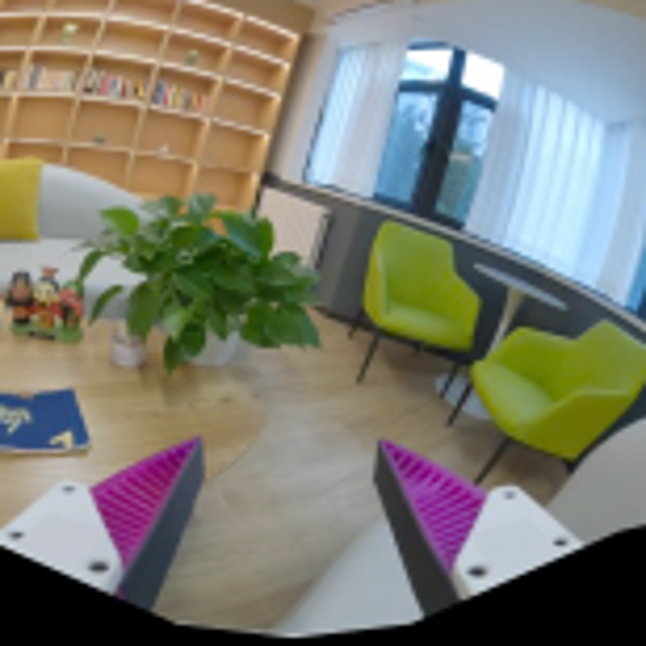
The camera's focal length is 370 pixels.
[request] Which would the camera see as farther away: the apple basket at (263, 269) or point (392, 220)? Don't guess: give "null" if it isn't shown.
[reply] null
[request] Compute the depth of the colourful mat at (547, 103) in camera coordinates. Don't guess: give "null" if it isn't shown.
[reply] null
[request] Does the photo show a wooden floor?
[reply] yes
